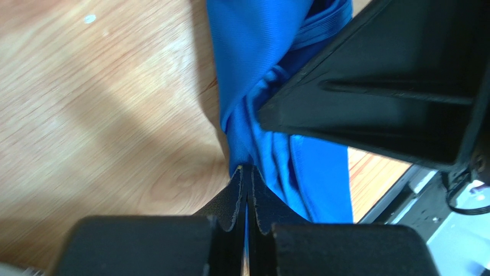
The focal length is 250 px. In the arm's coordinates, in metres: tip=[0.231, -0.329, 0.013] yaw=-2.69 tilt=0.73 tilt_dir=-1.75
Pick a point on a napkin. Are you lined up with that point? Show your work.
Napkin: pixel (258, 69)
Going straight down, the gripper lands at: (242, 167)
Gap right in the picture ≈ -0.009 m, after correcting for the viewing angle (in raw pixels, the point is right of the landing spot)
Gap up in the picture ≈ 0.060 m
Picture right, in the arm's axes = (cos(yaw), sin(yaw)) = (cos(-2.69), sin(-2.69)) = (-0.900, -0.436)
Picture up, in the arm's axes = (-sin(yaw), cos(yaw)) = (0.436, -0.900)
Move = gap right × picture right + gap up × picture up = -0.009 × (-0.900, -0.436) + 0.060 × (0.436, -0.900) = (0.034, -0.050) m
New position = tip + move = (0.231, -0.329) + (0.034, -0.050) = (0.265, -0.379) m
Length of the move = √(0.034² + (-0.050)²) = 0.060 m
Lined up (within 0.02 m)? 0.060 ≥ 0.02, so no
